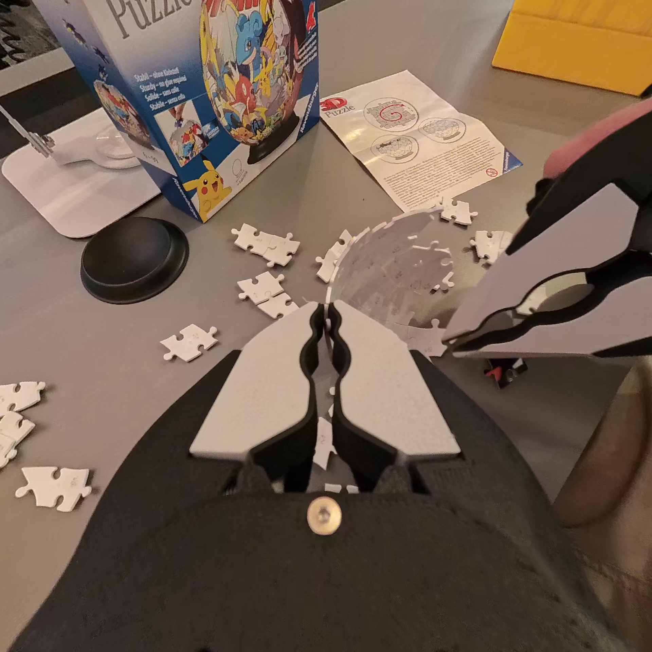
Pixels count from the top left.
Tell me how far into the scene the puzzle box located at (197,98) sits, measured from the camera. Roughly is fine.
20 centimeters

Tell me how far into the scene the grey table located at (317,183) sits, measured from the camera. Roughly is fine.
28 centimeters

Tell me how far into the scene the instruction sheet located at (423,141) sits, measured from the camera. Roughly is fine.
30 centimeters

